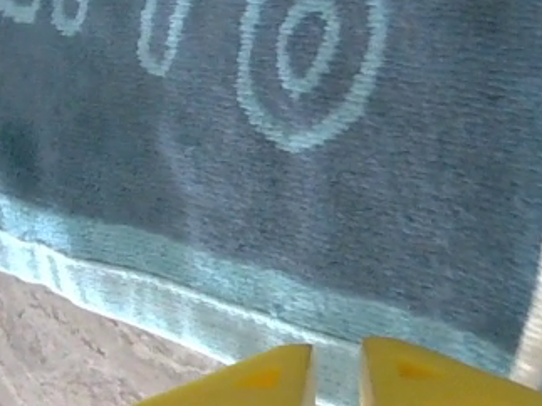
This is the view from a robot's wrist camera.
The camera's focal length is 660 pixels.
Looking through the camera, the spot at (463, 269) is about 13 cm away.
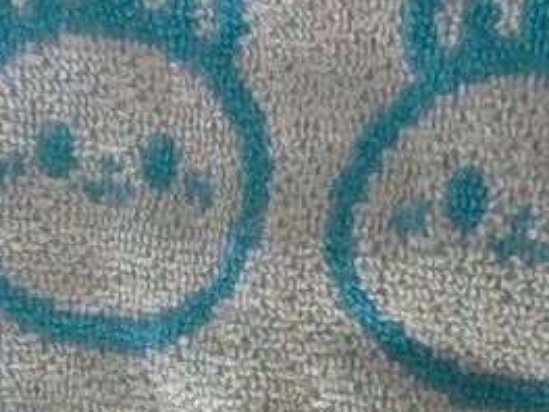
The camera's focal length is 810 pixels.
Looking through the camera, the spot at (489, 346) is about 11 cm away.
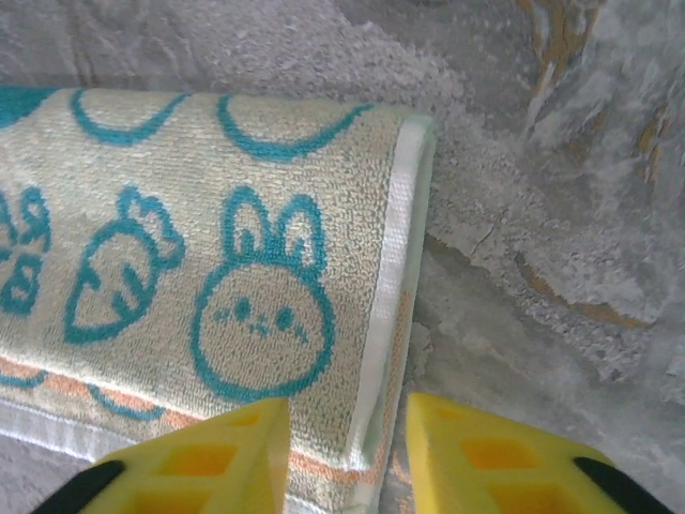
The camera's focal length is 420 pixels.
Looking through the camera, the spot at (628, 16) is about 12 cm away.
